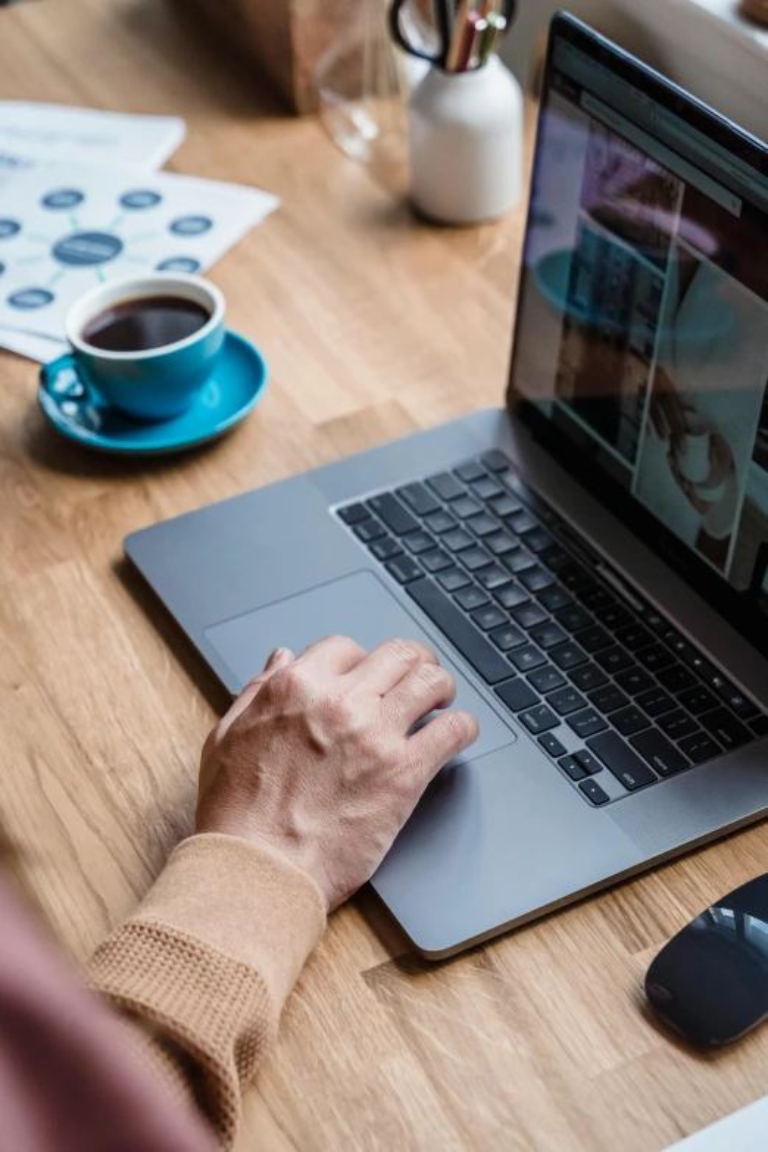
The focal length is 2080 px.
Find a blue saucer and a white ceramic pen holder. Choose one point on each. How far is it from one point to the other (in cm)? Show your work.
Blue saucer: at (166, 433), depth ~ 136.3 cm
White ceramic pen holder: at (467, 144), depth ~ 152.6 cm
Offset in the image plane ~ 30.1 cm
Depth offset = 152.6 - 136.3 = 16.3 cm
Distance = sqrt(offset in the image plane**2 + depth offset**2) = sqrt(30.1**2 + 16.3**2) = 34.2 cm
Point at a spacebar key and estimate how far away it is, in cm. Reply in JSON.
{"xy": [459, 631], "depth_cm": 120.3}
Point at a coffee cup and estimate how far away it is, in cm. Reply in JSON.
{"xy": [147, 342], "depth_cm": 136.0}
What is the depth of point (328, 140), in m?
1.689
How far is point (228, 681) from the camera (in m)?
1.180
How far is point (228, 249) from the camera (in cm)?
156.1
